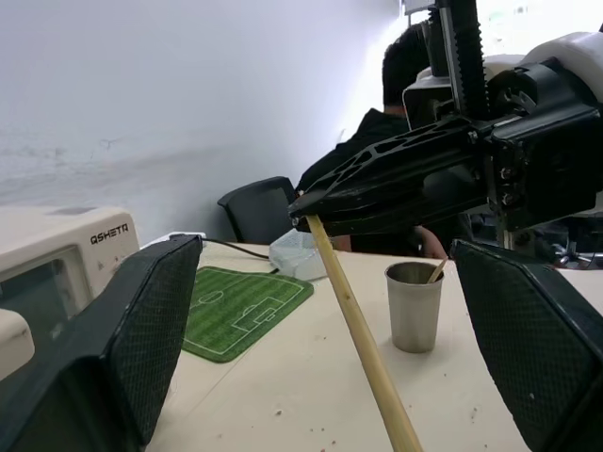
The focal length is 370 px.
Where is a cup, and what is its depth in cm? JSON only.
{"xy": [414, 305], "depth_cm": 37.7}
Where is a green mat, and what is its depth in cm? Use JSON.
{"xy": [246, 311], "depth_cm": 50.7}
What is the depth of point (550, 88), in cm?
12.0
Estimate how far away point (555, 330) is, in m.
0.064
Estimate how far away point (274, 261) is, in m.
0.672
